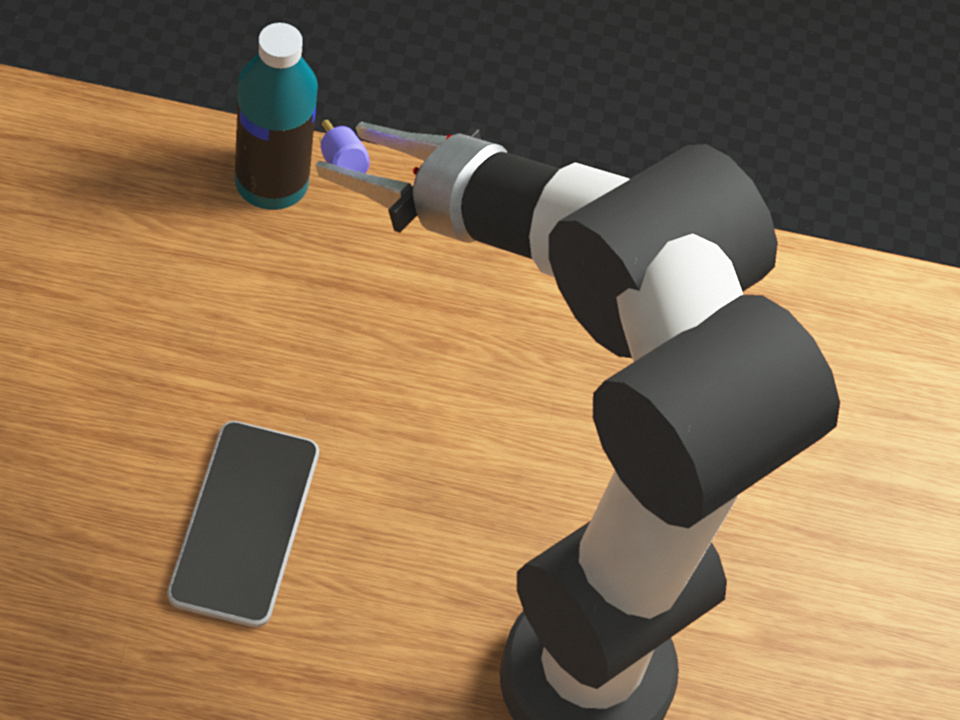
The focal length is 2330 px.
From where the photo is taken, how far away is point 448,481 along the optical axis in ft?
5.442

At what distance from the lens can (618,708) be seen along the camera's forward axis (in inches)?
60.81

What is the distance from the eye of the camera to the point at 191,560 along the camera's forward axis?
1595 millimetres

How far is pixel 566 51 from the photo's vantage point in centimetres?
305.4

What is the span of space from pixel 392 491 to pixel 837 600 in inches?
12.74

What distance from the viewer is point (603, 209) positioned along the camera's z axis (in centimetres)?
131.2

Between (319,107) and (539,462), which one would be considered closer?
(539,462)

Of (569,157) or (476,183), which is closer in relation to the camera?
(476,183)

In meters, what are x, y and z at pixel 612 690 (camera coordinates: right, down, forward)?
(0.086, 0.215, 1.518)

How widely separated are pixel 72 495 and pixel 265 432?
0.142 metres

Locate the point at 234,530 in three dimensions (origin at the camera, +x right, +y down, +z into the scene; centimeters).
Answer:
(-17.0, 11.8, 161.0)

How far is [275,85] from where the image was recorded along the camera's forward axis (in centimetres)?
165.0

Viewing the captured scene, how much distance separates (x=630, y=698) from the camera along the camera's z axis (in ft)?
5.083

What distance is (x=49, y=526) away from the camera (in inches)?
63.20

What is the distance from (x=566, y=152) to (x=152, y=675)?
5.003 feet

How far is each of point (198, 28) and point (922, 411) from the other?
152.0 centimetres

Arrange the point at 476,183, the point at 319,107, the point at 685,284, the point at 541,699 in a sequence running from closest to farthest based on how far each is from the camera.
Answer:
the point at 685,284
the point at 476,183
the point at 541,699
the point at 319,107
